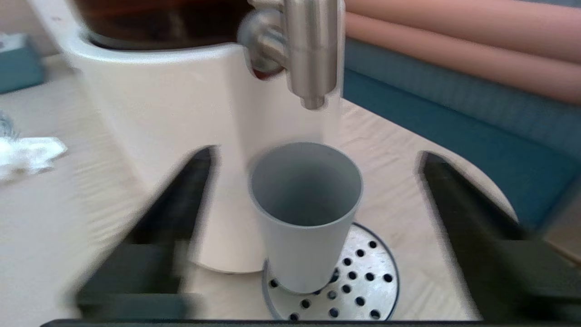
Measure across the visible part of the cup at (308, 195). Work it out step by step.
Actual size ~ 12.2 cm
Edges: (295, 142), (329, 279)
Apparent size = sqrt((329 - 295)**2 + (279 - 142)**2) = 141 px
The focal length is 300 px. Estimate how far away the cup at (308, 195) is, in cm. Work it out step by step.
Depth = focal length * actual size / apparent size = 300 * 12.2 / 141 = 26.0 cm
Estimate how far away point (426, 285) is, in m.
0.309
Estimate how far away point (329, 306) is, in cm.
25.3
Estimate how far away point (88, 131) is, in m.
0.584
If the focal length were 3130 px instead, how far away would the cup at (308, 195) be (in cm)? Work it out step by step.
Depth = focal length * actual size / apparent size = 3130 * 12.2 / 141 = 270.8 cm
